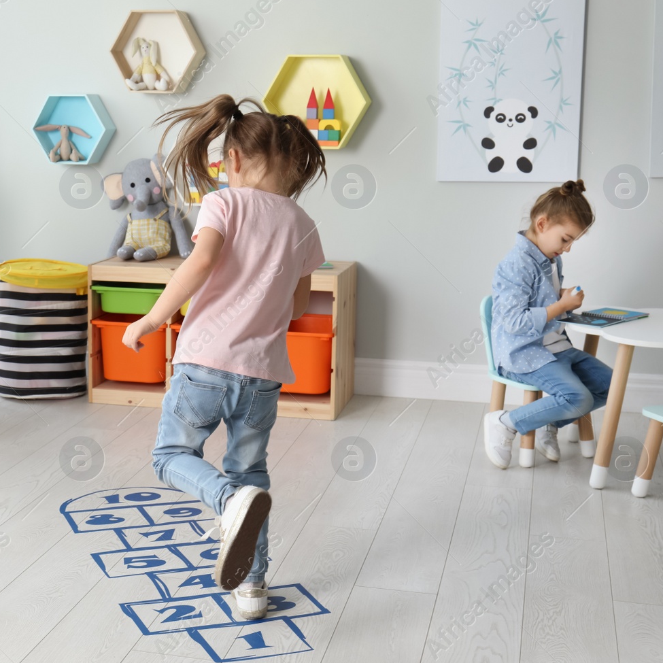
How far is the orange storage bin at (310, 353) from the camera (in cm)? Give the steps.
Endpoints: (310, 313), (305, 394)
Physical size ≈ 29.6 cm
Apparent size = sqrt((310 - 305)^2 + (394 - 313)^2) = 81 px
Focal length ≈ 970 px
Depth = focal length * physical size / apparent size = 970 * 29.6 / 81 = 354.5 cm
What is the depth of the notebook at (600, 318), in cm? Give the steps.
Endpoints: (566, 317), (647, 316)
Physical size ≈ 24.7 cm
Apparent size = sqrt((647 - 566)^2 + (317 - 316)^2) = 81 px
Depth = focal length * physical size / apparent size = 970 * 24.7 / 81 = 295.8 cm
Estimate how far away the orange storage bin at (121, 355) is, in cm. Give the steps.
Endpoints: (101, 347), (165, 347)
Physical size ≈ 24.7 cm
Apparent size = 165 - 101 = 64 px
Depth = focal length * physical size / apparent size = 970 * 24.7 / 64 = 374.4 cm
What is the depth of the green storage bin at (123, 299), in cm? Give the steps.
Endpoints: (91, 288), (163, 289)
Physical size ≈ 27.7 cm
Apparent size = sqrt((163 - 91)^2 + (289 - 288)^2) = 72 px
Depth = focal length * physical size / apparent size = 970 * 27.7 / 72 = 373.2 cm
